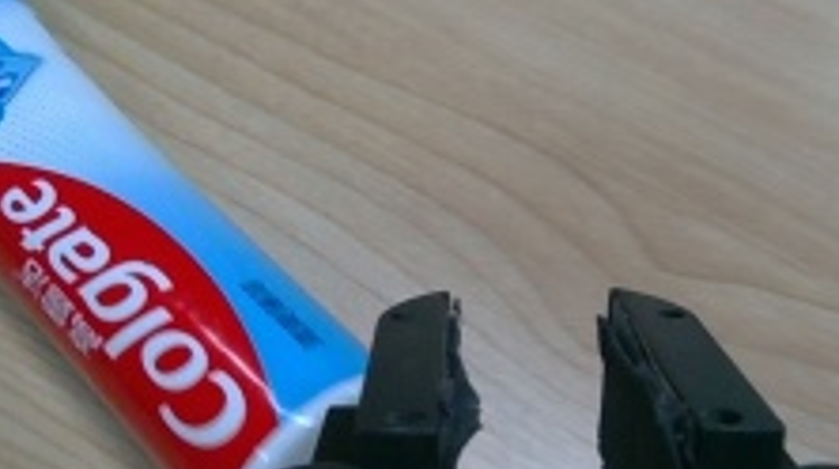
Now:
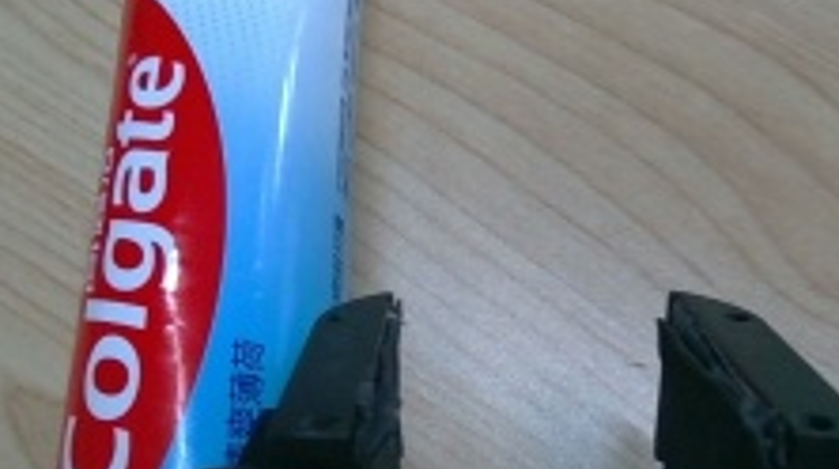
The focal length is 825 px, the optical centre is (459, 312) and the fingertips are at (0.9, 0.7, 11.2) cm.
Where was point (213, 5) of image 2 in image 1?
[27, 138]
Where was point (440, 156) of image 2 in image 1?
[276, 248]
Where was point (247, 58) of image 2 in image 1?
[101, 152]
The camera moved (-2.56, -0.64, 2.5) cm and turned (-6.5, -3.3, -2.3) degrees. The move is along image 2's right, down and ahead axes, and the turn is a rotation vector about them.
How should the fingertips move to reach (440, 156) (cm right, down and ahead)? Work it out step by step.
In image 1: (276, 248)
Lens distortion: small
Corrected for the turn = (276, 248) rotated by (6.5, 3.3, 2.3) degrees = (327, 147)
Shift in x = 327 − 440 = -113 px
Pixels from centre = 327 − 459 = -132 px
Depth = (focal length × move right − pixels from centre × move ahead) / shift = (825 × (-2.56) − (-132) × 2.5) / (-113) = (-2112 − (-330)) / (-113) = -1782 / (-113) = 15.8 cm
Right of the camera = (x − centre x) × depth / focal length = (440 − 459) × 15.8 / 825 = -0.4 cm
Down from the camera = (y − centre y) × depth / focal length = (156 − 312) × 15.8 / 825 = -3.0 cm
From the fingertips = (right, down, depth) − fingertips = (-0.4, -3.0, 15.8) − (0.9, 0.7, 11.2) = (-1.3, -3.7, 4.6) cm
Between the fingers? no
